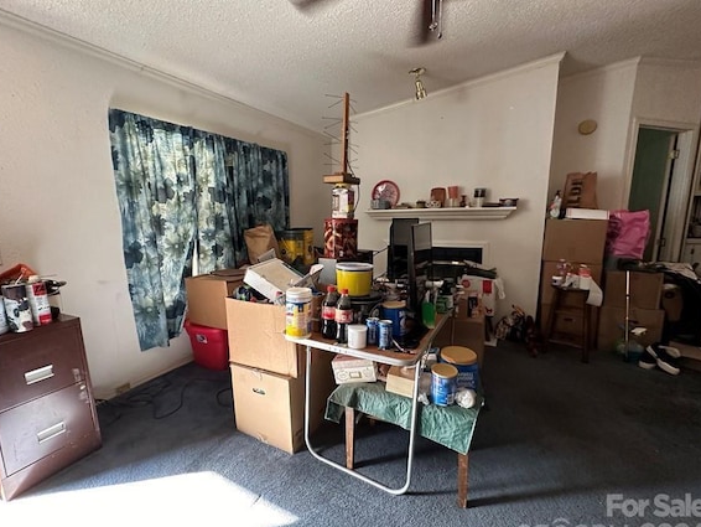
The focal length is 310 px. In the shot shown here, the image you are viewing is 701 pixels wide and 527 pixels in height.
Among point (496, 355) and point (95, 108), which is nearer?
point (95, 108)

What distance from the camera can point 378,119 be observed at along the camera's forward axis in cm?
375

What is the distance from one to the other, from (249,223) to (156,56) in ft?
4.87

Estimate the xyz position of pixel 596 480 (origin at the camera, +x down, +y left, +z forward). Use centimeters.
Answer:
(101, -114, 150)

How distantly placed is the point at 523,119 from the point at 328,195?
256cm

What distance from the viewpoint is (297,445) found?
1639 mm

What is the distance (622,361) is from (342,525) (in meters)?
2.71

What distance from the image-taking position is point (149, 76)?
7.50 ft

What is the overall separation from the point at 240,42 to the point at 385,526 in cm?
280

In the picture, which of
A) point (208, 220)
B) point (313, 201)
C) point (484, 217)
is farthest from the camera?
point (313, 201)

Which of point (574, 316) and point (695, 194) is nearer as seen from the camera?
point (574, 316)

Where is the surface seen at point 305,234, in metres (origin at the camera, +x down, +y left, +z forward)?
(-0.29, 0.48, 3.28)

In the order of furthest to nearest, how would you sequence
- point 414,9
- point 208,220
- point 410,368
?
1. point 208,220
2. point 414,9
3. point 410,368

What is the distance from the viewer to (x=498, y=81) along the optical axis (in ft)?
9.92

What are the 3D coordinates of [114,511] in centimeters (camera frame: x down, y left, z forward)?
(107, 102, 129)

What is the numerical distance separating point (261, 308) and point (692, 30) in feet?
11.7

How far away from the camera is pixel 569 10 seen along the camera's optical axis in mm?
1991

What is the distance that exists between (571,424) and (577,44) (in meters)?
2.71

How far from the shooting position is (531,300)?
312 centimetres

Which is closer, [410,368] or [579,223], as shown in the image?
[410,368]

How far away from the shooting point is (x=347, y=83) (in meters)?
2.88

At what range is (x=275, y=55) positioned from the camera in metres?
2.28

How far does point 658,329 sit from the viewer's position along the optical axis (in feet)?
8.94
